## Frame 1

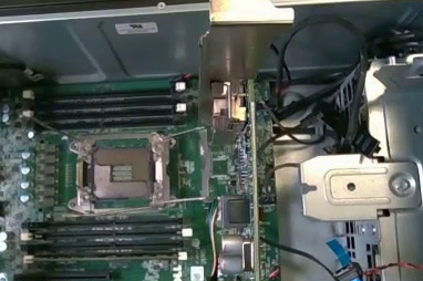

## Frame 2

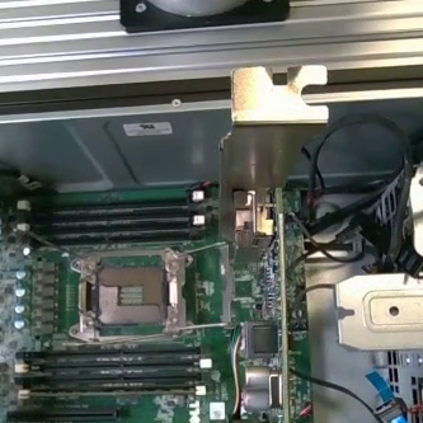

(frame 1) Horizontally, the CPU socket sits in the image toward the left.
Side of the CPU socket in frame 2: left.
